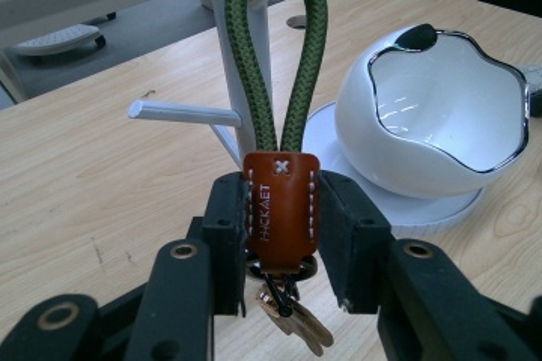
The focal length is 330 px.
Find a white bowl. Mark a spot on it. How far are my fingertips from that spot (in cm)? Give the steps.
Where the fingertips would meet: pixel (276, 202), depth: about 11.4 cm
White bowl: pixel (432, 109), depth: about 28.9 cm
Forward = object depth - fingertip depth = 28.9 - 11.4 = 17.5 cm
Right of the fingertips: about 15.4 cm
Down from the fingertips: about -7.1 cm
Total distance = sqrt(forward^2 + right^2 + down^2) = sqrt(17.5^2 + 15.4^2 + (-7.1)^2) = 24.4 cm
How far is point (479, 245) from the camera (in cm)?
25.1
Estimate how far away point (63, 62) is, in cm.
157.5
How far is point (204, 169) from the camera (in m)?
0.322
